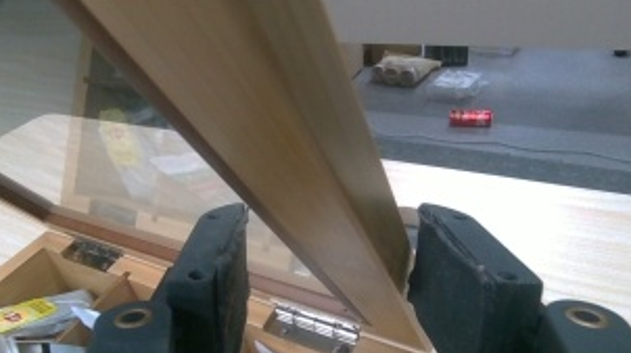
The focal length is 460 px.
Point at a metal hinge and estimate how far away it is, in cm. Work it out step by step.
Position in the image: (308, 326)
Edge pixels: (274, 315), (354, 344)
Apparent size = √((354 - 274)² + (344 - 315)²) = 85 px
Actual size ≈ 3.7 cm
Depth = focal length · actual size / apparent size = 460 · 3.7 / 85 = 20.0 cm
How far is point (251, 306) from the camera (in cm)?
20.0
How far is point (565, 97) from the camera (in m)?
1.66
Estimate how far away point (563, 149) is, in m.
1.42
